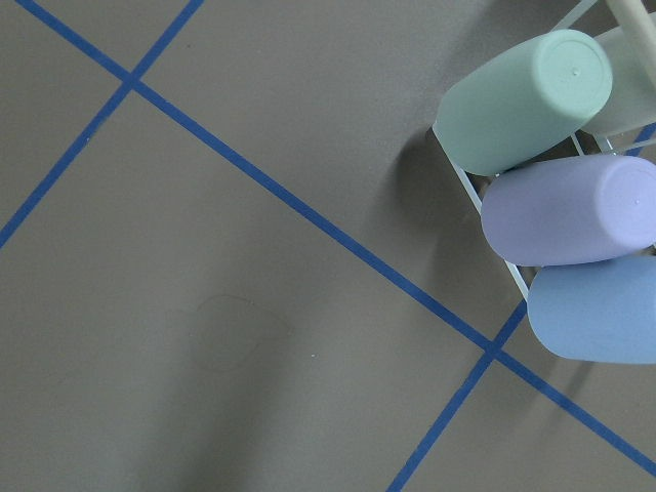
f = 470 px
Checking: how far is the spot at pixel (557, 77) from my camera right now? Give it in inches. 10.5 in
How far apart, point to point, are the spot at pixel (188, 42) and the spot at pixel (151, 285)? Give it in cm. 22.0 cm
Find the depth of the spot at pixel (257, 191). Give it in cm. 41.8 cm
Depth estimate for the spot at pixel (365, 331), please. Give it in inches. 16.2 in
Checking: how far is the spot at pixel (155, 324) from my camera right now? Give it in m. 0.407 m
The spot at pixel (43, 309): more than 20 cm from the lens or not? yep
